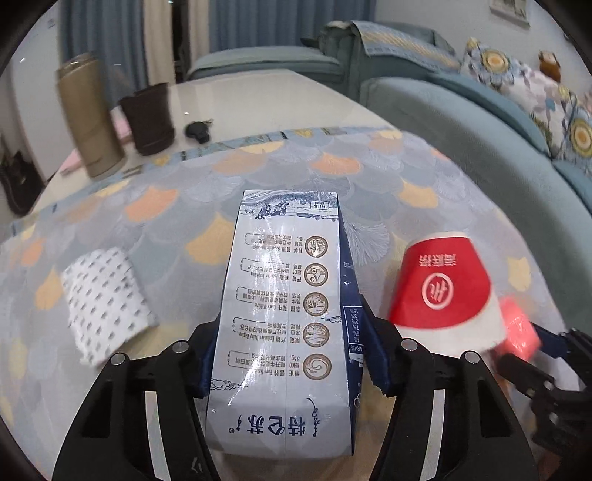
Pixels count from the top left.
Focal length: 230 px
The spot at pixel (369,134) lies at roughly 29.7 centimeters from the camera.
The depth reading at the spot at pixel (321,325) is 9.4 centimeters.
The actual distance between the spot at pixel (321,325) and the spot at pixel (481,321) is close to 14.2 centimeters.
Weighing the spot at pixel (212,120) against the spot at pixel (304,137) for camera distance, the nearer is the spot at pixel (304,137).
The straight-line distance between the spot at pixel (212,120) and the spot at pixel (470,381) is 42.6 centimeters.
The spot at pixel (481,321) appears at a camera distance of 12.8 centimeters.
